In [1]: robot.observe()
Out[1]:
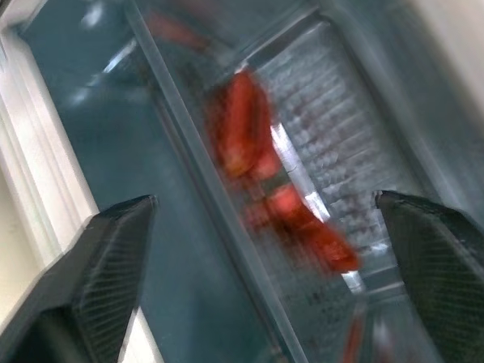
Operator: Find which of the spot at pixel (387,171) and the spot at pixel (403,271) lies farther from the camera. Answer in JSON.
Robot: {"answer": "spot at pixel (387,171)"}
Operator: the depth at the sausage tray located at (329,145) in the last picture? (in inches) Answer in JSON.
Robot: {"answer_in": 15.7}
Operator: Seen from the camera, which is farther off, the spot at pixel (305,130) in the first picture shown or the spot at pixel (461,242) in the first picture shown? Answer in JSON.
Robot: {"answer": "spot at pixel (305,130) in the first picture shown"}
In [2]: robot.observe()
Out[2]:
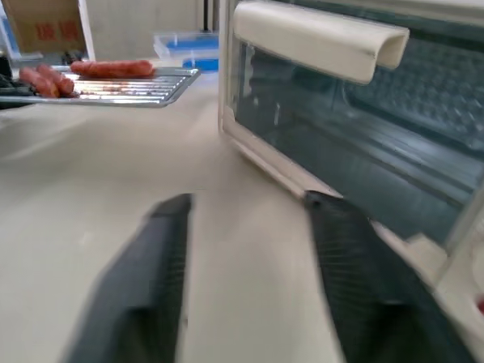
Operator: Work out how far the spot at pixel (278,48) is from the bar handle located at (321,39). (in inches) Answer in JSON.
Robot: {"answer_in": 1.7}
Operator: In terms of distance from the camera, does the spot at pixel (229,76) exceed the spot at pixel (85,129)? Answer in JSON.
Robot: {"answer": false}
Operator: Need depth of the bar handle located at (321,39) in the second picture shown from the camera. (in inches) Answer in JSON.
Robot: {"answer_in": 7.6}
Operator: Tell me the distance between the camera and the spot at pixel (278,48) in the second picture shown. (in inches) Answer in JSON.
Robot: {"answer_in": 9.1}
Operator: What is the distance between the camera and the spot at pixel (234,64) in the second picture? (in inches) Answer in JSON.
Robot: {"answer_in": 13.3}
